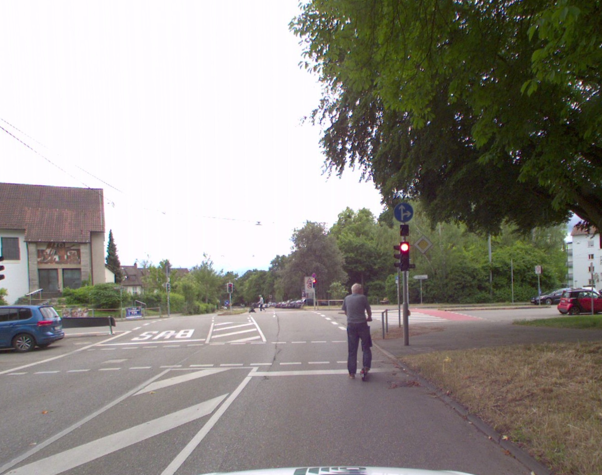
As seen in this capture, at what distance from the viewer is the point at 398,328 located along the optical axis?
19131mm

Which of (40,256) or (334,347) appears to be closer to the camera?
(334,347)

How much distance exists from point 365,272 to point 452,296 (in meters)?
30.7

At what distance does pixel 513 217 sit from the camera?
1935 centimetres

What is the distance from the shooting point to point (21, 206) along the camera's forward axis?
47.9 meters

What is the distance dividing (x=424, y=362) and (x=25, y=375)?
28.5ft

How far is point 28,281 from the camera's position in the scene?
42926mm

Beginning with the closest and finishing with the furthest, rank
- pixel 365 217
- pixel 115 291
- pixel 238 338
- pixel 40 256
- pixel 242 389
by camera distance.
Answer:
pixel 242 389
pixel 238 338
pixel 115 291
pixel 40 256
pixel 365 217

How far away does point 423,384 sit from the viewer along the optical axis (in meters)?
7.02

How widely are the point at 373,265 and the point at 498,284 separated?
2103cm

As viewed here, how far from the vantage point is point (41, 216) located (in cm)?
4720

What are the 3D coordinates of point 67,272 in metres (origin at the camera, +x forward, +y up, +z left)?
(45.27, -3.66, 23.09)

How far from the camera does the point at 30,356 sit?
14.0 m

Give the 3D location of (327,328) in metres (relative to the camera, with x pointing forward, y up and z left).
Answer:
(20.50, -4.28, -1.28)

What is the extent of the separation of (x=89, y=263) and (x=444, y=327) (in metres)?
40.3

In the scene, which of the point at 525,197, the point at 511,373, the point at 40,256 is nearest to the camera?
the point at 511,373

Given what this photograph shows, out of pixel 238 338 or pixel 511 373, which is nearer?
pixel 511 373

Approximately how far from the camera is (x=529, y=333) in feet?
45.2

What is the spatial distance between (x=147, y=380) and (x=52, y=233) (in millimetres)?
42505

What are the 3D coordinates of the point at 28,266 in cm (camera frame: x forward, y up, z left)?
(4323, -292, 2558)

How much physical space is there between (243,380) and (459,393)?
4.03 m

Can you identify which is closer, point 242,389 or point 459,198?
point 242,389

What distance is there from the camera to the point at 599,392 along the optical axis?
4631 mm
